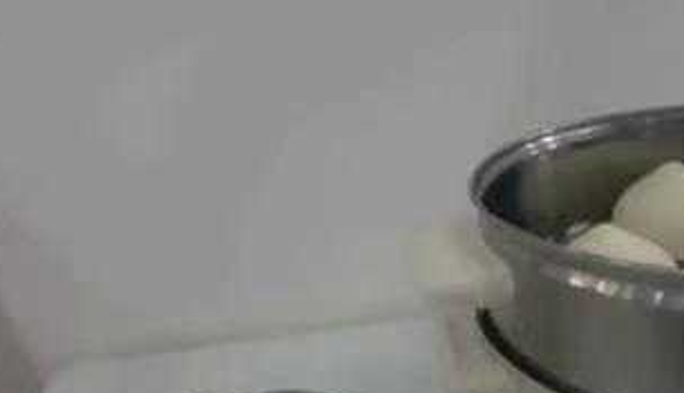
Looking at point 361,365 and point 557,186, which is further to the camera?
point 361,365

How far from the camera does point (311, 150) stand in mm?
692

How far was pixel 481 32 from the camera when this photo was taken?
0.657 meters

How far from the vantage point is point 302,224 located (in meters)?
0.714

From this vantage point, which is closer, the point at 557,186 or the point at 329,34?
the point at 557,186

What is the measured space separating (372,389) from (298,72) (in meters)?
0.286

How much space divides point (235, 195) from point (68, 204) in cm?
16.1

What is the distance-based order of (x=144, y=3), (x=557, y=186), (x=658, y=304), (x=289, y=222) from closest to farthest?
(x=658, y=304)
(x=557, y=186)
(x=144, y=3)
(x=289, y=222)

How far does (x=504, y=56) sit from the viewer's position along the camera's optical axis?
664mm

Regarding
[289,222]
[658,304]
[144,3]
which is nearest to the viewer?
[658,304]

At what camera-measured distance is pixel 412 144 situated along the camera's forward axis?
689 millimetres

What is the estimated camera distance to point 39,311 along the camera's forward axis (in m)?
0.746

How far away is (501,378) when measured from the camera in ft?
1.247

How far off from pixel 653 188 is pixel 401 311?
341 millimetres

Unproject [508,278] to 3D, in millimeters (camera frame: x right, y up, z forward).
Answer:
(81, -40, 354)

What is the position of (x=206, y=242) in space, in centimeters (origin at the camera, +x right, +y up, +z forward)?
(-13.1, -4.6, 72.1)

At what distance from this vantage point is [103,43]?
66.1cm

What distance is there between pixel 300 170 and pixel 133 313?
0.230m

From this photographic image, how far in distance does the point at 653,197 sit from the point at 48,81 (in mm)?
516

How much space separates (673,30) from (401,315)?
364mm

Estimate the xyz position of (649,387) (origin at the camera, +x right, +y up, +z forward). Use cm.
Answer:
(13.1, -8.1, 30.2)

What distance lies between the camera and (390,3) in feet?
2.132

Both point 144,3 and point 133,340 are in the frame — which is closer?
point 144,3
